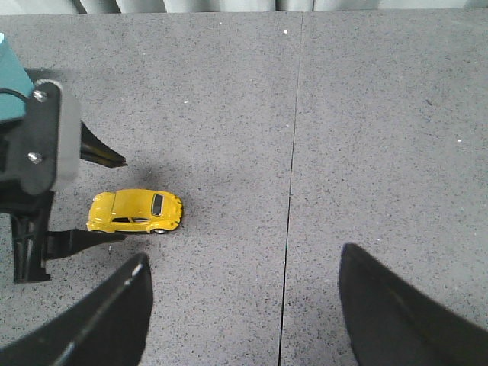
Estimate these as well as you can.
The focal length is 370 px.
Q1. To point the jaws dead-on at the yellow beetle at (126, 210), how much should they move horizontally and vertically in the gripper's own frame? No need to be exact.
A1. Move 13 centimetres to the left and 11 centimetres down.

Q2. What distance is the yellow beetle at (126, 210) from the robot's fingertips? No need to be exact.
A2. I estimate 32 centimetres.

